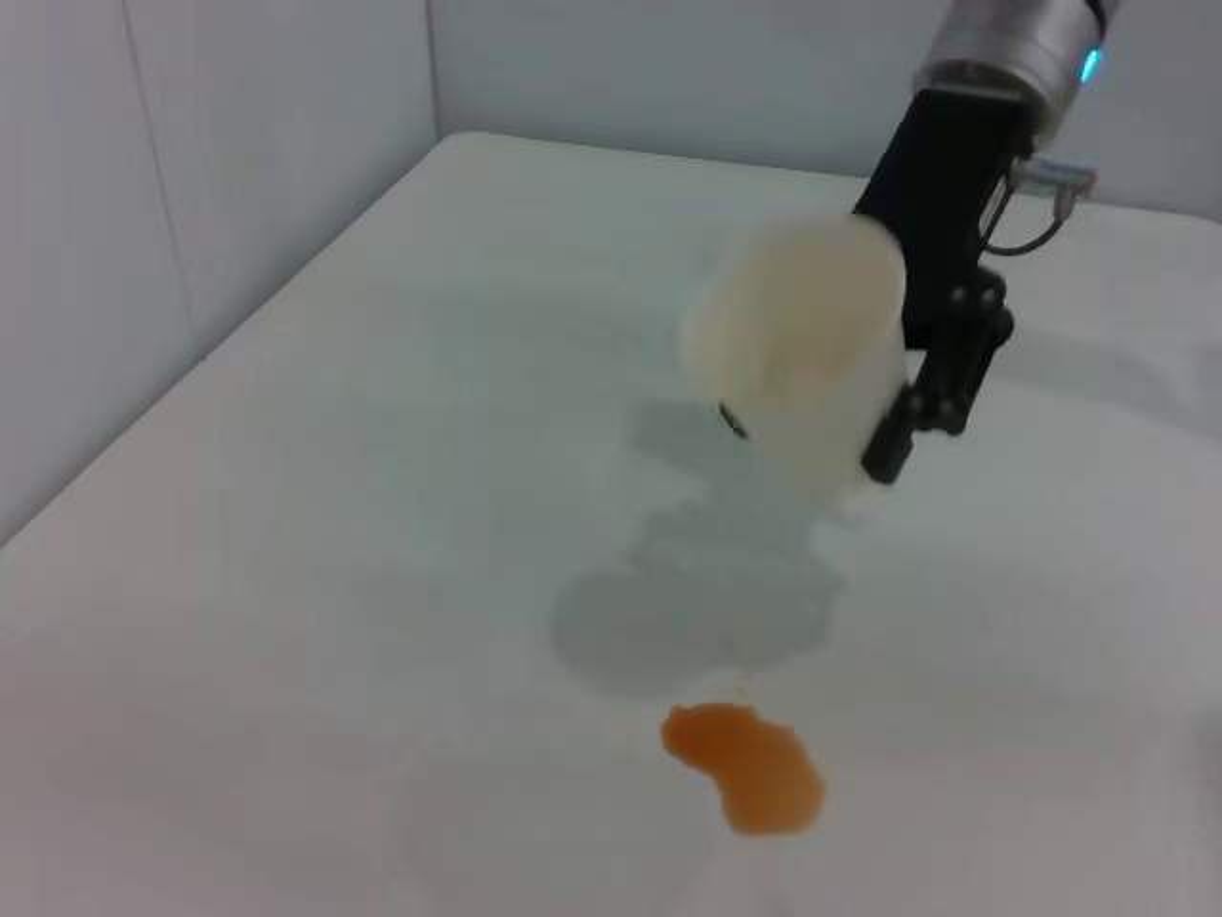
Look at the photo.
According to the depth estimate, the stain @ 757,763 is 44 cm from the camera.
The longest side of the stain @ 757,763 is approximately 6 cm.
